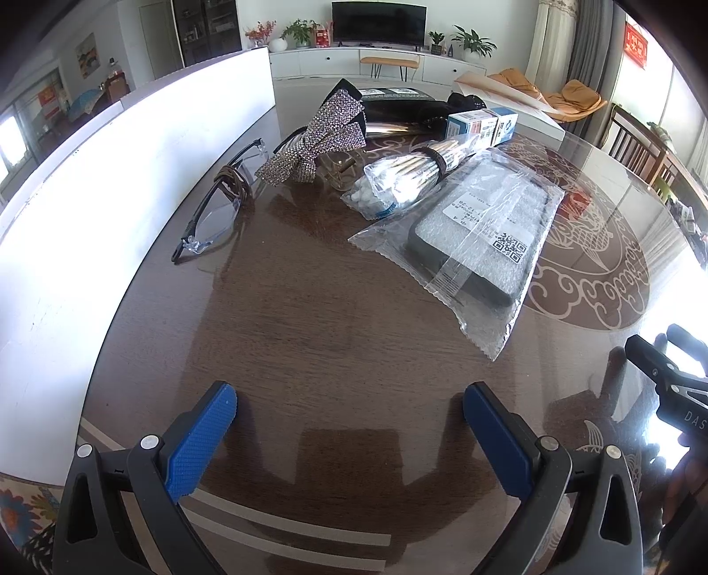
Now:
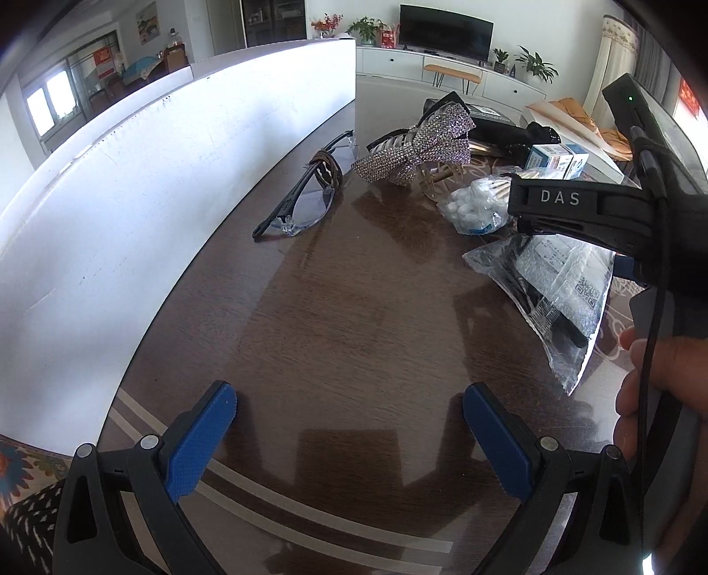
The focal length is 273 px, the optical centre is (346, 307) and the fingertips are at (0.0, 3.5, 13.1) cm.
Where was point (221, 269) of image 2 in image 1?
[149, 294]
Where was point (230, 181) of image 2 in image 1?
[149, 211]
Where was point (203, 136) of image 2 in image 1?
[120, 175]
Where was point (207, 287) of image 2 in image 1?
[138, 313]
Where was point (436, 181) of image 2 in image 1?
[342, 171]
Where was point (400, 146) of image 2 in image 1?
[294, 144]
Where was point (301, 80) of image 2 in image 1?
[209, 99]
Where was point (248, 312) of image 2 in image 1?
[171, 330]
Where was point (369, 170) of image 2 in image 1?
[271, 174]
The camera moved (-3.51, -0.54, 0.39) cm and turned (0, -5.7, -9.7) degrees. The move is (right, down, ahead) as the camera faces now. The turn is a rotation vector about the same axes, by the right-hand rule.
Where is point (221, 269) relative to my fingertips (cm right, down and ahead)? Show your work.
Same point in image 1: (149, 294)
Lens distortion: too large to triangulate
Estimated depth ≈ 15.3 cm
Right of the camera ≈ -7.6 cm
Down from the camera ≈ -2.3 cm
Offset = (right, down, depth) - fingertips = (-7.6, -2.3, 15.3) - (0.0, 3.5, 13.1) = (-7.6, -5.8, 2.2) cm
If I closed now, would that point be between the fingertips? no
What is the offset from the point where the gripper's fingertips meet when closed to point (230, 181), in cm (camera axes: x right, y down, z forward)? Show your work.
Same point in image 1: (149, 211)
Lens distortion: too large to triangulate
Estimated depth ≈ 16.4 cm
Right of the camera ≈ -8.1 cm
Down from the camera ≈ -8.8 cm
Offset = (right, down, depth) - fingertips = (-8.1, -8.8, 16.4) - (0.0, 3.5, 13.1) = (-8.1, -12.3, 3.3) cm
If I closed now, would that point be between the fingertips? no
